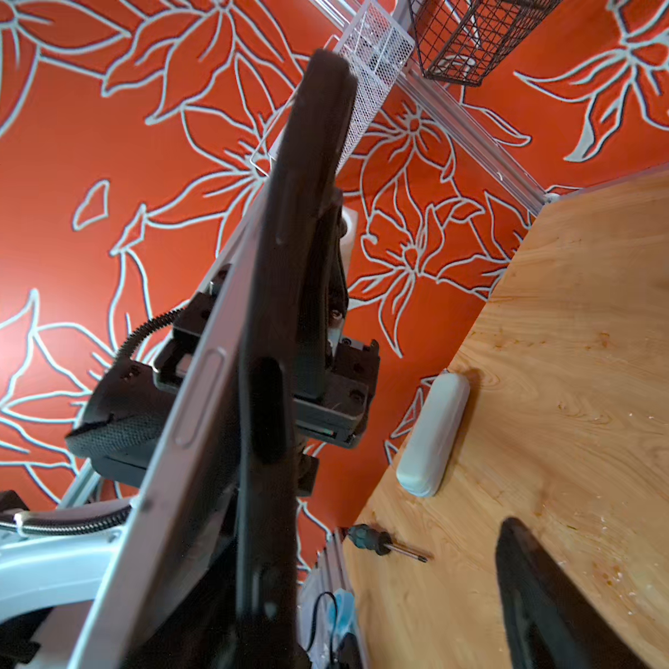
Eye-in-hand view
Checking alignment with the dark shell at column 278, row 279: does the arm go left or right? left
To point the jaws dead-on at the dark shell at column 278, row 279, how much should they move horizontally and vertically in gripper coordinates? left by 2.3 cm, then up by 6.1 cm
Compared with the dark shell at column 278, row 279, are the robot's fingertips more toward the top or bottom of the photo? bottom
